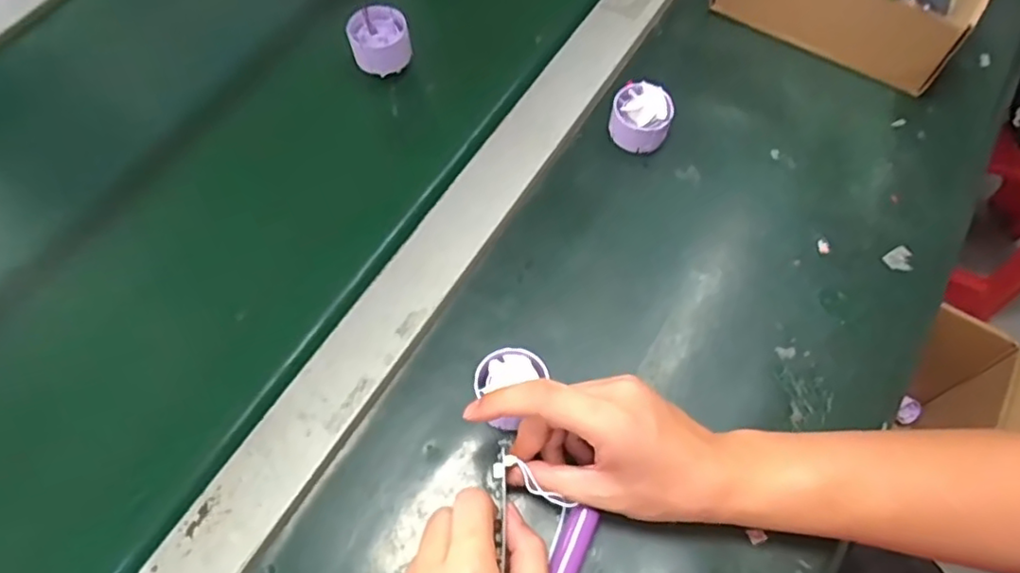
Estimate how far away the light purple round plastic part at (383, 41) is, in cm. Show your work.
Endpoints: (381, 4), (381, 77)
Physical size ≈ 6.0 cm
Size in pixels = 77 - 4 = 73 px
Focal length ≈ 640 px
Depth = focal length * physical size / size in pixels = 640 * 6.0 / 73 = 52.6 cm
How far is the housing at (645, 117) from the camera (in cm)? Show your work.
Endpoints: (641, 80), (641, 154)
Physical size ≈ 5.9 cm
Size in pixels = 154 - 80 = 74 px
Depth = focal length * physical size / size in pixels = 640 * 5.9 / 74 = 51.0 cm
